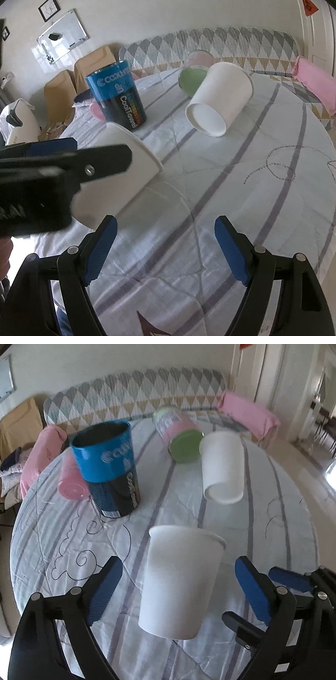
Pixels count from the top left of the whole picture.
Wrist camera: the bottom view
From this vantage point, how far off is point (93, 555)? 17.2 centimetres
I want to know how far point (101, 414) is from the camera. 93.1 centimetres
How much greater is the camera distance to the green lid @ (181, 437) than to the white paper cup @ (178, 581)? 11.2 centimetres
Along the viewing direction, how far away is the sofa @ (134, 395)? 93.2 centimetres
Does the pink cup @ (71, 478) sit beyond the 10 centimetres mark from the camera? Yes
